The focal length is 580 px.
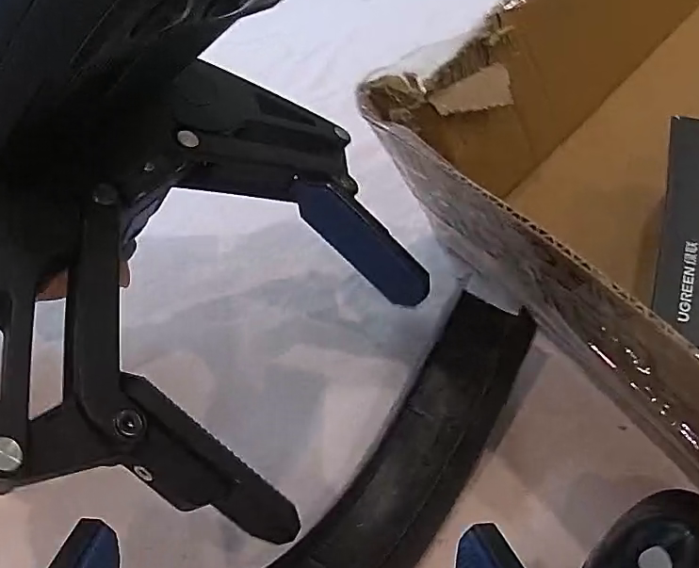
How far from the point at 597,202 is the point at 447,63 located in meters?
0.100

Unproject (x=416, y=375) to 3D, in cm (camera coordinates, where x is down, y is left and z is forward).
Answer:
(3.3, -2.5, 21.2)

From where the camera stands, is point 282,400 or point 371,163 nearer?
point 282,400

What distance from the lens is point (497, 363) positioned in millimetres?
209

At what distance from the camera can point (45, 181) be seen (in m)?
0.131

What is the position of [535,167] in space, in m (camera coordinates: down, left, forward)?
(-0.062, -0.097, 0.289)

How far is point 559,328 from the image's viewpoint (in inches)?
7.80

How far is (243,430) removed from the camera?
0.680 feet

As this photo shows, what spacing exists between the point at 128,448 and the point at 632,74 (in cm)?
33.4

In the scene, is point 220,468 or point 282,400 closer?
point 220,468

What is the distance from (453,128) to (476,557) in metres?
0.192

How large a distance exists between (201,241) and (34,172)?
15.9cm

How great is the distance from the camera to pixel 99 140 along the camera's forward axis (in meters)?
0.144

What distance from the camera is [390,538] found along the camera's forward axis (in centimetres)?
16.6

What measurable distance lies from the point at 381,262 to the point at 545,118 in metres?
0.138

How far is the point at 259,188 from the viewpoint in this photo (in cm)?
18.6

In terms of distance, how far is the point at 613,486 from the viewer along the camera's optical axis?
0.173m

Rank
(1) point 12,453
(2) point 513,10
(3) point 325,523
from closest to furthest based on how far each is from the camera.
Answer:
(1) point 12,453 → (3) point 325,523 → (2) point 513,10

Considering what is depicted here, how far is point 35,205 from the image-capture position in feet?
0.416

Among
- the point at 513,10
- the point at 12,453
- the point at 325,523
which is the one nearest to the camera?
the point at 12,453

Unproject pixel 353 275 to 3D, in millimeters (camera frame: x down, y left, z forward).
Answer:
(-4, -2, 258)

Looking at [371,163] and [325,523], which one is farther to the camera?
[371,163]

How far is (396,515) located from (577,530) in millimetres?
60
